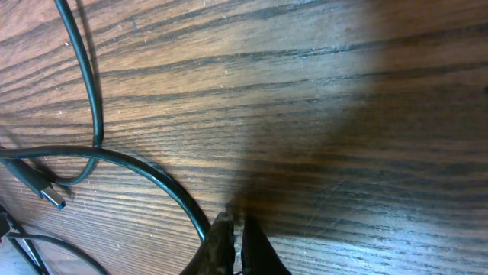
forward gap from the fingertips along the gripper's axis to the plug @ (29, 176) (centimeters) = 4.9
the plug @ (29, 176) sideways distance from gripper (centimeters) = left: 12.5
